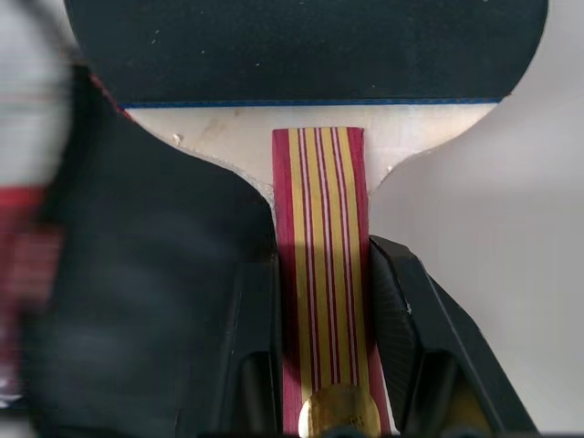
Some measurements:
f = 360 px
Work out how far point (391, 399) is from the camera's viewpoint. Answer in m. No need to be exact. Roughly 0.07 m.
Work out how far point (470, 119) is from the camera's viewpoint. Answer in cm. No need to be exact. Somewhere near 10 cm.
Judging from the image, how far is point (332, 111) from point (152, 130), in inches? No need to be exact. About 2 in, straight-line.
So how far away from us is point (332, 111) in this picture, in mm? It's about 98 mm away.
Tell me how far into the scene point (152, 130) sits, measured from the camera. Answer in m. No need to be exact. I'd say 0.10 m.
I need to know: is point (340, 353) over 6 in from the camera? nope
